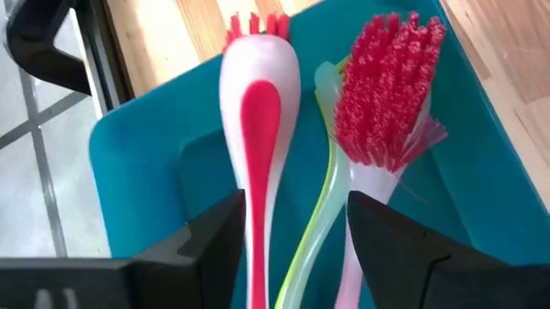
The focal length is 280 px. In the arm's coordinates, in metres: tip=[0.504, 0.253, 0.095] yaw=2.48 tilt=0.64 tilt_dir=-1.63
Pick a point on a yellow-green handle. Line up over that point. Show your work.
Yellow-green handle: at (338, 181)
Going straight down, the gripper lands at: (332, 205)
Error right in the picture ~ 0.003 m
Error up in the picture ~ 0.014 m
Picture right, in the arm's axes = (cos(yaw), sin(yaw)) = (cos(2.48), sin(2.48)) = (-0.789, 0.614)
Picture up, in the arm's axes = (-sin(yaw), cos(yaw)) = (-0.614, -0.789)
Move = error right * picture right + error up * picture up = 0.003 * (-0.789, 0.614) + 0.014 * (-0.614, -0.789) = (-0.011, -0.009) m
Goal = tip + move = (0.504, 0.253) + (-0.011, -0.009) = (0.493, 0.244) m
Distance to move = sqrt((-0.011)**2 + (-0.009)**2) = 0.014 m
Lined up before the move (within 0.02 m)? 0.014 < 0.02, so yes
